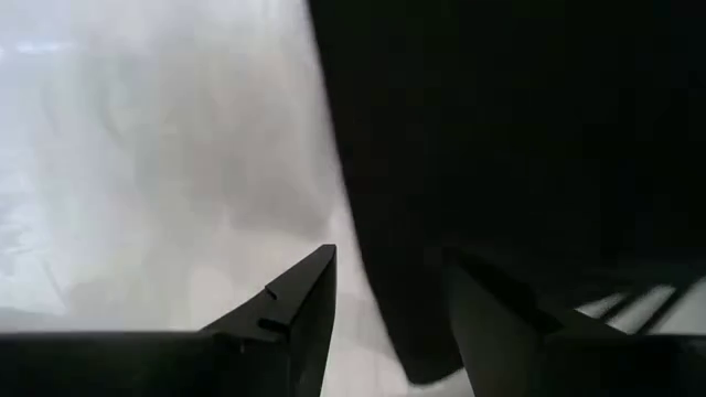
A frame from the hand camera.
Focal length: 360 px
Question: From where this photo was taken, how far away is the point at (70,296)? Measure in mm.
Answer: About 116 mm

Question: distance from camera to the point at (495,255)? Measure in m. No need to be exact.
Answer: About 0.14 m

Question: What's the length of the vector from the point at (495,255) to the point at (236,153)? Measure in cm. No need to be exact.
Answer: About 11 cm

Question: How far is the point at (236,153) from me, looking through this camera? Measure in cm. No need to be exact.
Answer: About 11 cm

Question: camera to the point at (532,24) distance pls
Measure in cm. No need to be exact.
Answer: About 12 cm

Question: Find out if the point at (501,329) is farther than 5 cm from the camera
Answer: Yes

